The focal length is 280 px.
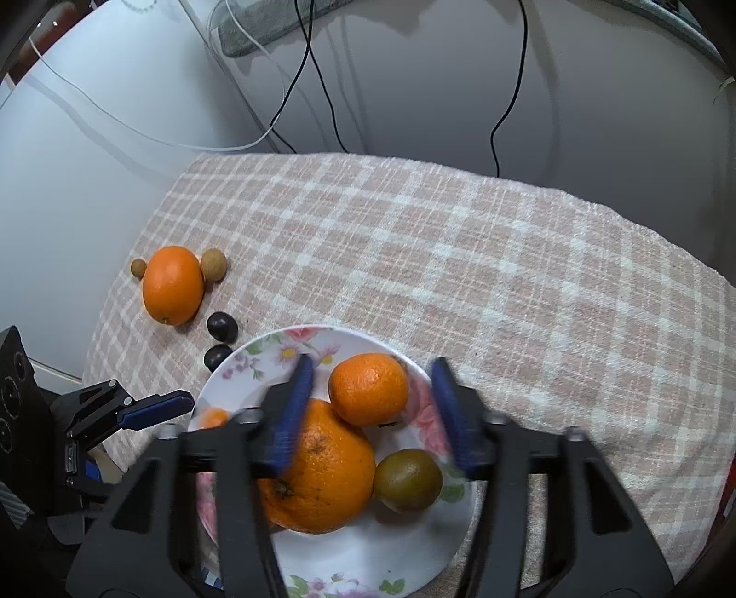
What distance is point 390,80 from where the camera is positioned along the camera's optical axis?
30.7 centimetres

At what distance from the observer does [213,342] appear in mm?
218

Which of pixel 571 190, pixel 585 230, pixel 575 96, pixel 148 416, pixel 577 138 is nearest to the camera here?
pixel 148 416

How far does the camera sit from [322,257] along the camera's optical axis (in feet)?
0.72

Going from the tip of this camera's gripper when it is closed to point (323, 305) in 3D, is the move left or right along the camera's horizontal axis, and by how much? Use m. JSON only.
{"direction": "left", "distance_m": 0.035}

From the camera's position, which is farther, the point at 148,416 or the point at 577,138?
the point at 577,138

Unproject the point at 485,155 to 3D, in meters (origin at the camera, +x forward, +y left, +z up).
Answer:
(0.349, -0.165, 0.195)

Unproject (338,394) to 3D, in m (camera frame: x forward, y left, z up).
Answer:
(0.114, 0.013, -0.044)

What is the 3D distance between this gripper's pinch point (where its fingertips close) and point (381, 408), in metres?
0.02

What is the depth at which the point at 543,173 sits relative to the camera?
320 mm

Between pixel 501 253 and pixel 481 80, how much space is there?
23.6cm

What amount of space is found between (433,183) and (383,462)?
8.20 inches

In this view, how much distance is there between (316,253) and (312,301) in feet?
0.13

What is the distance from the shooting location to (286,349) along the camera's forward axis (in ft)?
0.54

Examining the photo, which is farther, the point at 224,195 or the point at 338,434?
the point at 224,195

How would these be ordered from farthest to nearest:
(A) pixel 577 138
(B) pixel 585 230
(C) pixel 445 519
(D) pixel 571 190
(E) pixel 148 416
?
(D) pixel 571 190
(A) pixel 577 138
(B) pixel 585 230
(E) pixel 148 416
(C) pixel 445 519

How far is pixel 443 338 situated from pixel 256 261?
0.563ft

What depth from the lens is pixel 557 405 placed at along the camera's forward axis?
0.13 metres

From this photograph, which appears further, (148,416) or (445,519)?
(148,416)

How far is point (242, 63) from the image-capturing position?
34.0 cm

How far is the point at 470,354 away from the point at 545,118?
30.3 centimetres

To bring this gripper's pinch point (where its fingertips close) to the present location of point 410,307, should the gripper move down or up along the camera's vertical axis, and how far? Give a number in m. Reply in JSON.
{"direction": "up", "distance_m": 0.026}

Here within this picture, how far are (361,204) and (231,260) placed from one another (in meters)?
0.14

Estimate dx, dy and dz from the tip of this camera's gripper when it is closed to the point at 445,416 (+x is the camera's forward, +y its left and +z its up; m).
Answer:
(-0.042, -0.024, -0.006)

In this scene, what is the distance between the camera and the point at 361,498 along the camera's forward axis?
0.10 m

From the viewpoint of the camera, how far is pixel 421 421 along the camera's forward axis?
0.13m

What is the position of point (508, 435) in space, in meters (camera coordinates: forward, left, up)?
(0.068, -0.040, -0.042)
